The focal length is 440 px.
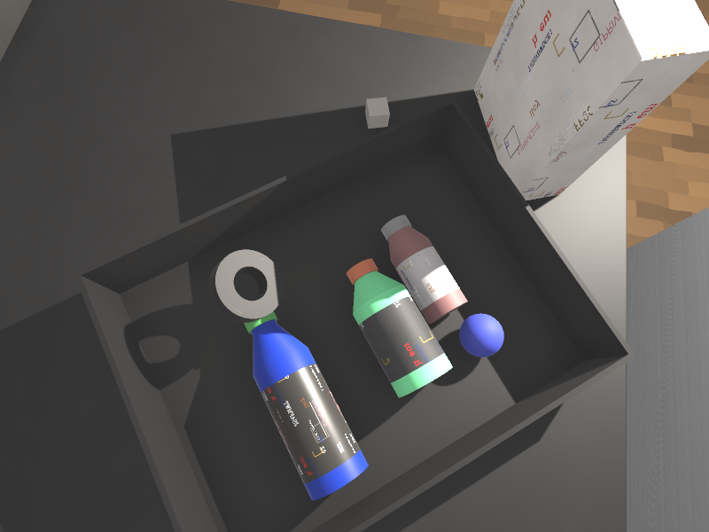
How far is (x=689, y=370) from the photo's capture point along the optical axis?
81.8cm

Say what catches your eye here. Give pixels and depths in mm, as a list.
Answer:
- bottle [422,270]: 430 mm
- ball [481,335]: 416 mm

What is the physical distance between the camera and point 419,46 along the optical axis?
1.856ft

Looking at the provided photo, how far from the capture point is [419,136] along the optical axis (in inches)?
19.11

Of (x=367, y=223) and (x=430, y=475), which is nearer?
(x=430, y=475)

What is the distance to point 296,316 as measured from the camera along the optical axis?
456 millimetres

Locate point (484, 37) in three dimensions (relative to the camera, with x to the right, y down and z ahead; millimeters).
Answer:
(481, -845, 1624)

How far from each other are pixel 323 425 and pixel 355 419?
0.063m

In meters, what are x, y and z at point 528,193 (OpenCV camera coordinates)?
(0.193, -0.080, 0.487)

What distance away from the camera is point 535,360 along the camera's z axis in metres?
0.453

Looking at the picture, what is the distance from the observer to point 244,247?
47.5cm

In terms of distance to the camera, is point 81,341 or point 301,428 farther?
point 81,341

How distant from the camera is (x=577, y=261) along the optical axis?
0.489 metres

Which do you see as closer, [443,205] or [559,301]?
[559,301]

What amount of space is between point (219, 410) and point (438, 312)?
23.3 centimetres

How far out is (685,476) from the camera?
0.783m

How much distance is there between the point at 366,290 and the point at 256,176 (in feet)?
0.645

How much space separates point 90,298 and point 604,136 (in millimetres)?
475
